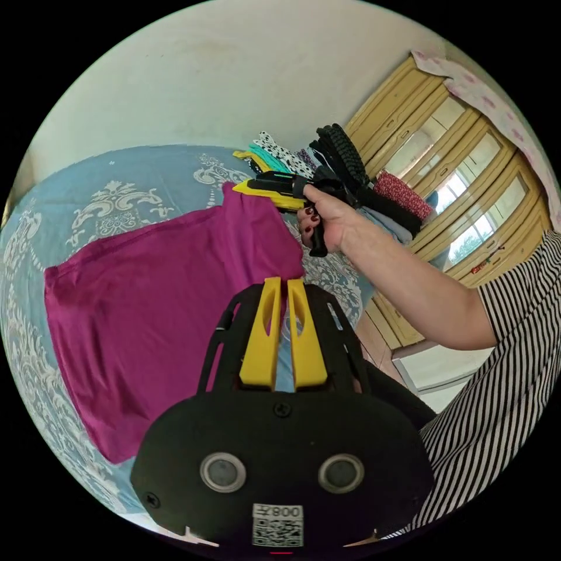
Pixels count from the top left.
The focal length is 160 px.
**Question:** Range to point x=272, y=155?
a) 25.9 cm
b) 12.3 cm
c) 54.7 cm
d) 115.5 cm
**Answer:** c

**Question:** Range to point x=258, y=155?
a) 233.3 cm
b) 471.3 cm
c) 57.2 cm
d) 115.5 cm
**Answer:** c

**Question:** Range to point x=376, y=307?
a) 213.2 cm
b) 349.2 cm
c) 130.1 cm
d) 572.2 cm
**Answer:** c

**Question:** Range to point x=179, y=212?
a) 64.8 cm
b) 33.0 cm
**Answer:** b

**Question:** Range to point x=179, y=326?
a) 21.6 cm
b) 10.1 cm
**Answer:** a

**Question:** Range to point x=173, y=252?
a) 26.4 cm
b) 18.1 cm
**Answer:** a

